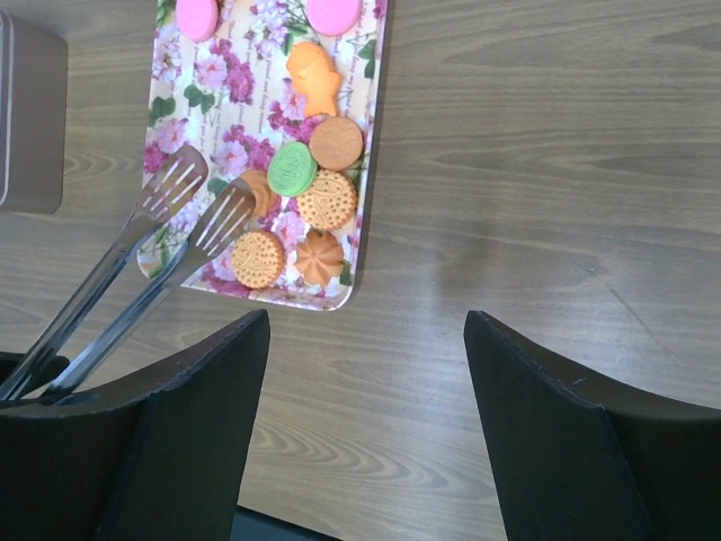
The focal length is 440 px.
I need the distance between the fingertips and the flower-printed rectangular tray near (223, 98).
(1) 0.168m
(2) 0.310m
2
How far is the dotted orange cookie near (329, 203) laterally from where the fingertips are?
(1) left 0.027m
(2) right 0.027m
1
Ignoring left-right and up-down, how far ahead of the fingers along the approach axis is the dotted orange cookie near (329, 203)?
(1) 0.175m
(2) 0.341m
1
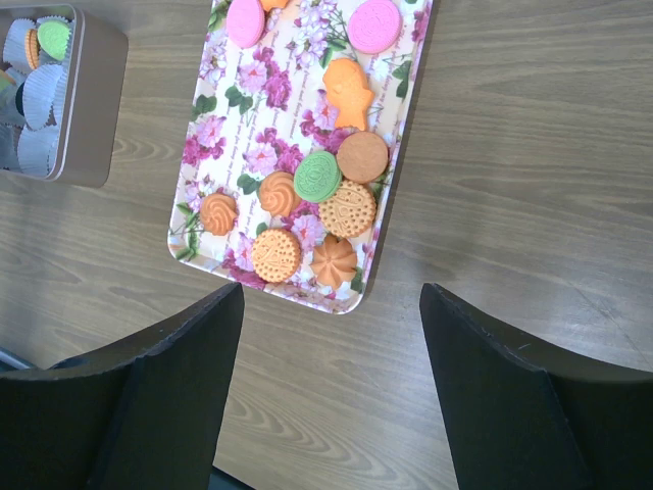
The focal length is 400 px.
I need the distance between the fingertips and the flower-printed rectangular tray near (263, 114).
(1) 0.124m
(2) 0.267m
2
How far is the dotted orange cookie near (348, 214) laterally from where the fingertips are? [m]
right 0.015m
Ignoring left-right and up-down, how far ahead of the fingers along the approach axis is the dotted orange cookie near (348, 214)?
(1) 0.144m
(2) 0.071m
1
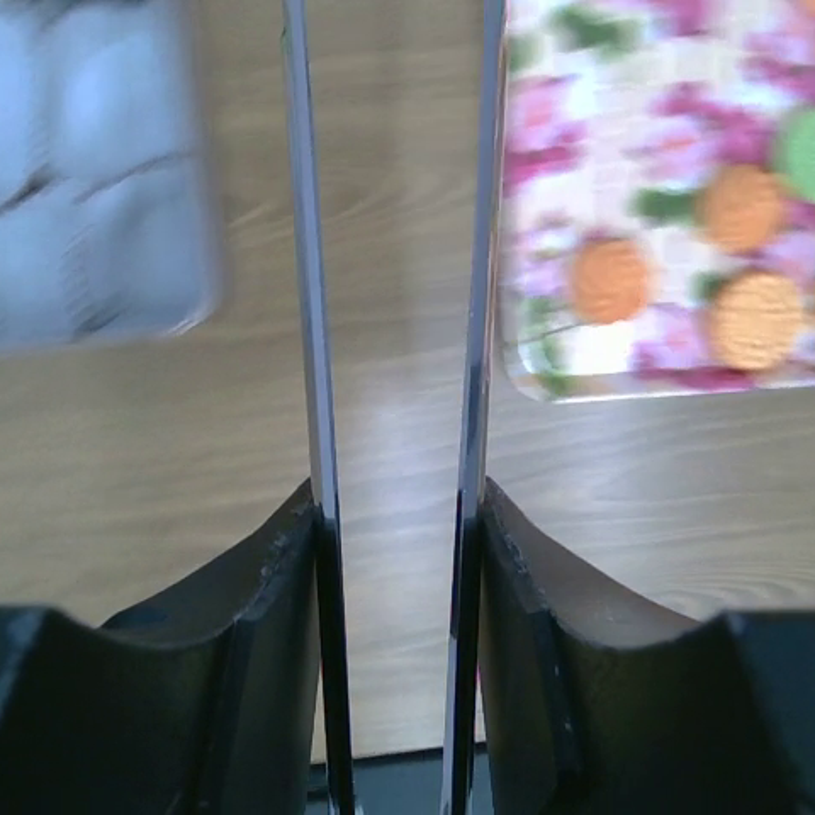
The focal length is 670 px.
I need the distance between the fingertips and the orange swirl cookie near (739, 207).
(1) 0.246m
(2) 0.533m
1
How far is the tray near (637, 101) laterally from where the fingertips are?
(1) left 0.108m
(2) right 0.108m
2
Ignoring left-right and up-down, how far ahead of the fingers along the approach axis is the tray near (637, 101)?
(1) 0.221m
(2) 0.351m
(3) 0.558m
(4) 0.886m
1
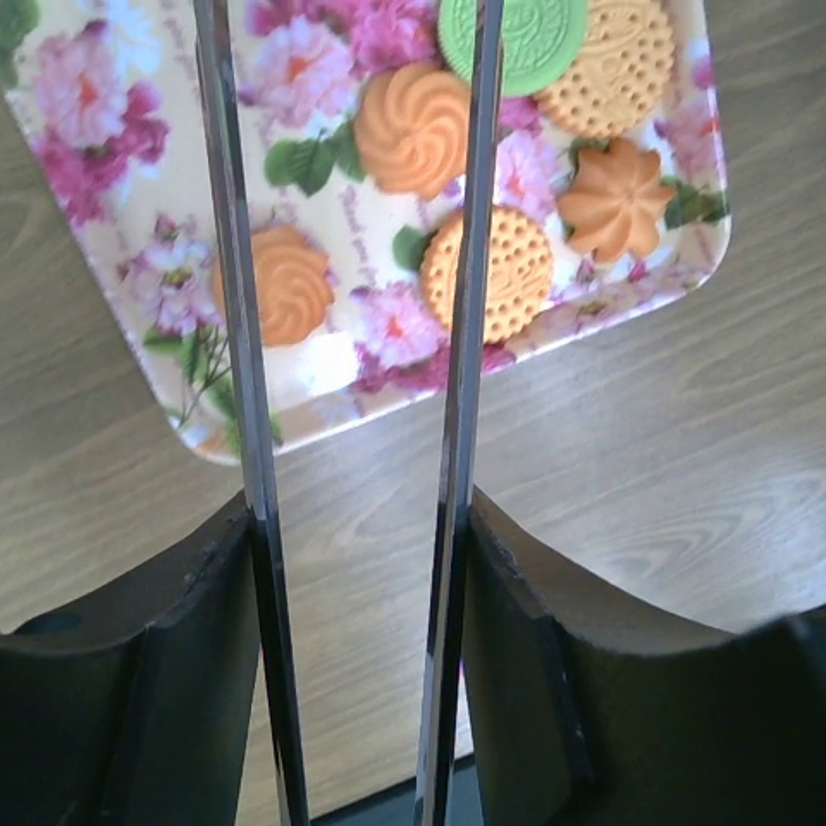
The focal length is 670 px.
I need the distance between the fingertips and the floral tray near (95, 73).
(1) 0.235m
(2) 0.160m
2
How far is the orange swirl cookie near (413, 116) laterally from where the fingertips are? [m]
right 0.017m
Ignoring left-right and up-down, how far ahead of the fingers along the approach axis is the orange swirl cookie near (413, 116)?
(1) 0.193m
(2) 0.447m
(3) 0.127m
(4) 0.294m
3
